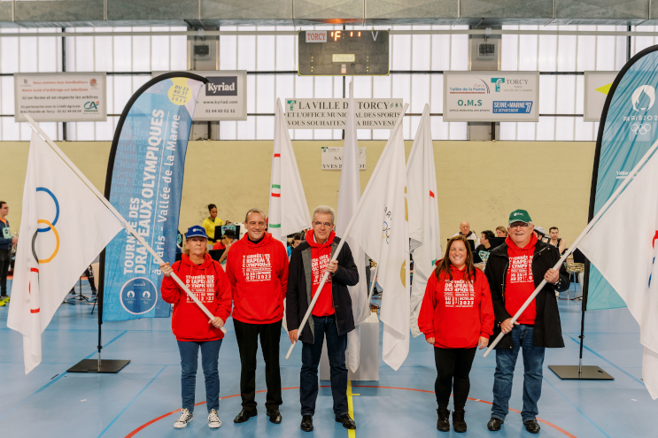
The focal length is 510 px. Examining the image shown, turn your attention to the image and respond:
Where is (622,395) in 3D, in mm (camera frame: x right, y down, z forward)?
(2999, 1804, 5158)

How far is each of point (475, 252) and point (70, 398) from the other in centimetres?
726

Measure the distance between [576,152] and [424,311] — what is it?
38.9 ft

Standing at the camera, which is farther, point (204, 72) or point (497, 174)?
point (497, 174)

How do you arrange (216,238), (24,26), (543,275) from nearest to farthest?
(543,275) → (216,238) → (24,26)

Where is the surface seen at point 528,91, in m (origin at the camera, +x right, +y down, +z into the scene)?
(4.36, -2.79, 11.25)

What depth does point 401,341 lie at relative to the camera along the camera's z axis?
4.47 meters

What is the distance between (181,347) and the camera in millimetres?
4302

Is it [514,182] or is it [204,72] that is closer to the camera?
[204,72]

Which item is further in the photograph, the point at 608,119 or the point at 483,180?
the point at 483,180

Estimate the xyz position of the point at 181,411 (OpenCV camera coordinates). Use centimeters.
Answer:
(-133, 174, 453)

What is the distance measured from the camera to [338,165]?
14.0 meters

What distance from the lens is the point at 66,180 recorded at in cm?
436

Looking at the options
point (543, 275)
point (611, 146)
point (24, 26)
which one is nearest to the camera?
point (543, 275)

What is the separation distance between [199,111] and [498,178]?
8.14m

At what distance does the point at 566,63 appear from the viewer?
47.1ft

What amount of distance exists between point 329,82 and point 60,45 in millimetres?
7790

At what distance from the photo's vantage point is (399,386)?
5.44 meters

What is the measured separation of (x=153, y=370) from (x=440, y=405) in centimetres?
342

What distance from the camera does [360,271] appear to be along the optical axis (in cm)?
467

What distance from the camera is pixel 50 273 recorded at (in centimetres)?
422

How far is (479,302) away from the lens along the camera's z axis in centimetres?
415

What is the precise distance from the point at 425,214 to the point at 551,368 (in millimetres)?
2346
